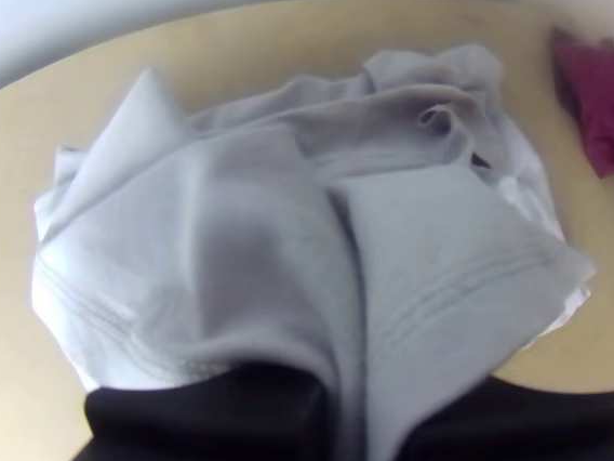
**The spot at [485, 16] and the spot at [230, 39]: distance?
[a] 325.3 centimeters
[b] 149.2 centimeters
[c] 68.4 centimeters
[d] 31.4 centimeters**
[d] 31.4 centimeters

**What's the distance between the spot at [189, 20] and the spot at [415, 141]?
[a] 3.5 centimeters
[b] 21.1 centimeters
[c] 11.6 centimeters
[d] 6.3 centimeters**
[b] 21.1 centimeters

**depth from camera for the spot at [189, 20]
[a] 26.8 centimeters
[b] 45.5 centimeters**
[a] 26.8 centimeters

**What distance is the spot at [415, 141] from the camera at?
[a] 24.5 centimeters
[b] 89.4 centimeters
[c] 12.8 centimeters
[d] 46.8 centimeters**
[a] 24.5 centimeters

